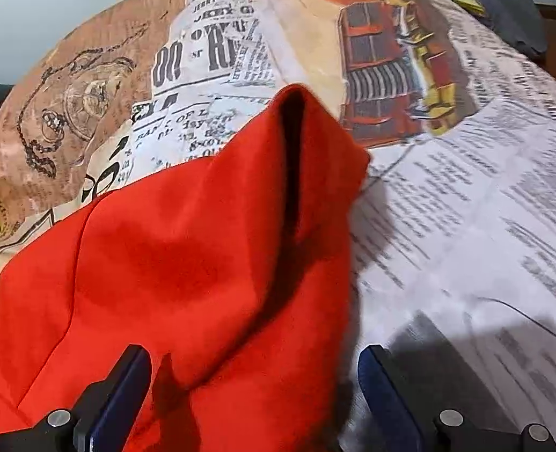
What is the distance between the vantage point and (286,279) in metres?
0.109

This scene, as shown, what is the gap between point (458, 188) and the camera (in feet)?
0.442

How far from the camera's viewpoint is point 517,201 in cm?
12.0

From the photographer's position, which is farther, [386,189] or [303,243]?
[386,189]

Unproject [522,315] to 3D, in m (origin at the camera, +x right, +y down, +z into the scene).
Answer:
(0.093, 0.030, 0.096)

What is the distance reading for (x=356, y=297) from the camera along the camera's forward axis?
0.415 ft

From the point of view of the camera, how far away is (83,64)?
414 millimetres

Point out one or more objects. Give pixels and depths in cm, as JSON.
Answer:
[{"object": "garment", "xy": [176, 299], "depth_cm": 12.2}, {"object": "bedsheet", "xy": [504, 213], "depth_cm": 12.0}]

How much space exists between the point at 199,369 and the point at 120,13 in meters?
0.599

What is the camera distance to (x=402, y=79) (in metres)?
0.230

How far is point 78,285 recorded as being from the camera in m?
0.152

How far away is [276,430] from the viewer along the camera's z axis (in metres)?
0.083

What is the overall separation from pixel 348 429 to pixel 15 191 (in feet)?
1.798

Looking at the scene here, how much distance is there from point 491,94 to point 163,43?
13.37 inches

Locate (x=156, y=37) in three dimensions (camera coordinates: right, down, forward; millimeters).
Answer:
(-160, -269, 385)

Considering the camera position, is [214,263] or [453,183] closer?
[214,263]

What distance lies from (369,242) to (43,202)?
0.484 m

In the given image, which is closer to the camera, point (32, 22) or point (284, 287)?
point (284, 287)
